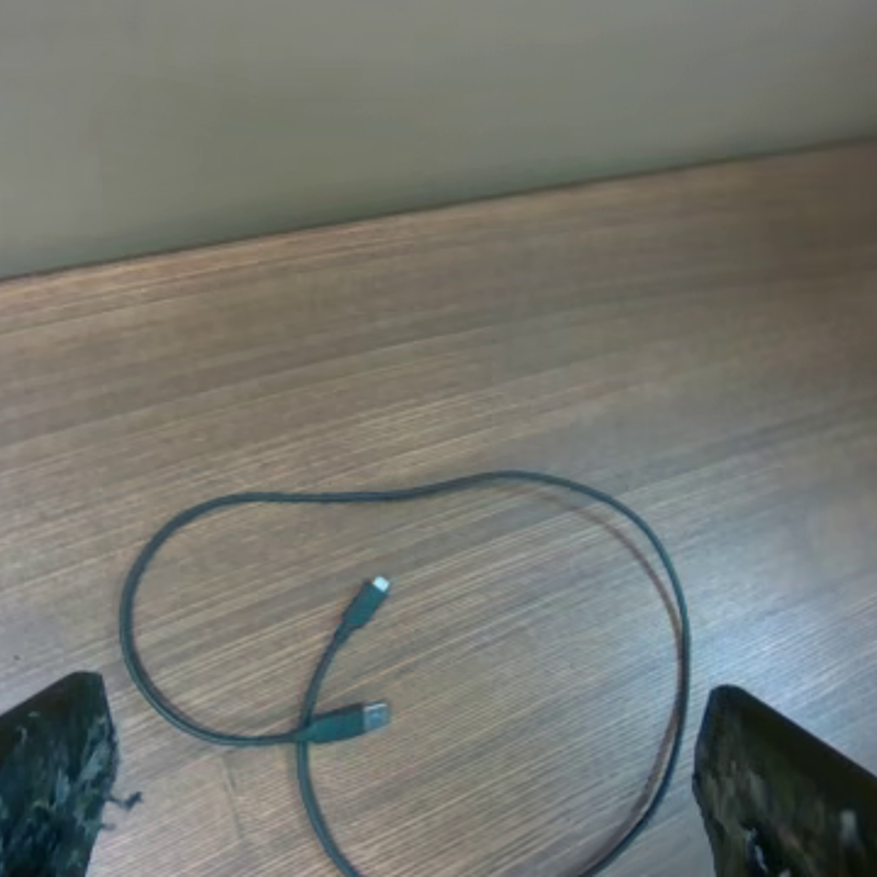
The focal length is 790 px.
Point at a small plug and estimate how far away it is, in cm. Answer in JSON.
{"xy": [334, 727], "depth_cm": 37.9}
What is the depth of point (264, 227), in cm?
51.0
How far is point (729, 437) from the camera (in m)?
0.53
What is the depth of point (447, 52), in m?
0.44
